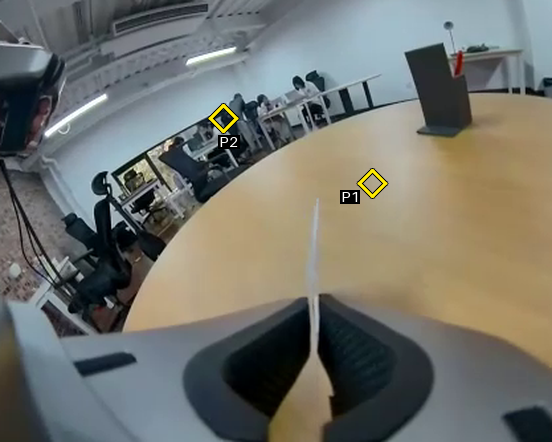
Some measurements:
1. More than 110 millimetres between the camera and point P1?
Yes
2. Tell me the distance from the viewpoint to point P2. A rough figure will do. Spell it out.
Three thousand five hundred twelve millimetres
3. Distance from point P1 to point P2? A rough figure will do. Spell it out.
Three thousand nine hundred twenty-seven millimetres
